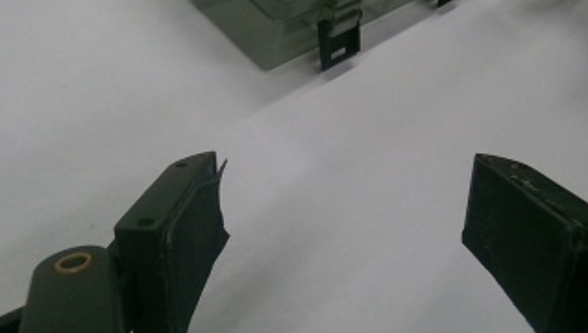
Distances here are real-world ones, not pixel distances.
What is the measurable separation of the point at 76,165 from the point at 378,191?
0.123 metres

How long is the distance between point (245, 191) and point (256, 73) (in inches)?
2.64

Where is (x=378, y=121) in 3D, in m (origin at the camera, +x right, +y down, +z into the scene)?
(0.043, -0.023, 0.202)

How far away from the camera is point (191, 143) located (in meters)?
0.170

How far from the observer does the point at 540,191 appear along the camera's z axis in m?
0.079

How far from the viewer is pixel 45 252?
0.134 metres

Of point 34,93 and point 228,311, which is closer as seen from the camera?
point 228,311

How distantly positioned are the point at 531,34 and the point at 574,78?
0.044 m

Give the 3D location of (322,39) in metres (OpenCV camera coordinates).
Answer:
(0.014, -0.060, 0.191)

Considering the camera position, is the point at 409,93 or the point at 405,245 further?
the point at 409,93

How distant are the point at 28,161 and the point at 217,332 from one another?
93mm

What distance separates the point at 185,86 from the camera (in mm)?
185

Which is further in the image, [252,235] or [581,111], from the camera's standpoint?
[581,111]

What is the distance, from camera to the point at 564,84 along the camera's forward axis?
0.262 m

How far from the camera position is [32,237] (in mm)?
135

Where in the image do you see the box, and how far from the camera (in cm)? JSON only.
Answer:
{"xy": [281, 0], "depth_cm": 16.6}

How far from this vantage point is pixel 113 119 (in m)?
0.167

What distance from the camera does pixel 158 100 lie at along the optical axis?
0.177 m
